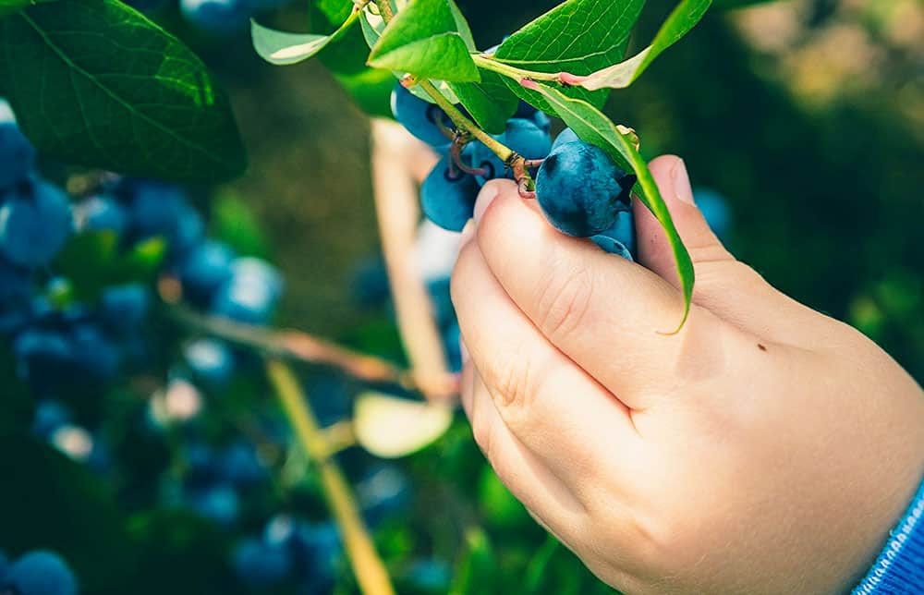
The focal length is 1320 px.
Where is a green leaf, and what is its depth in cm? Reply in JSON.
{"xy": [625, 159], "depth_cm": 19.3}
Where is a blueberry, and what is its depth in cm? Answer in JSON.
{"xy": [581, 189], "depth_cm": 19.4}
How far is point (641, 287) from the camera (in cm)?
20.6
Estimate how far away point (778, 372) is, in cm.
20.7
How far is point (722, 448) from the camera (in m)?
0.205
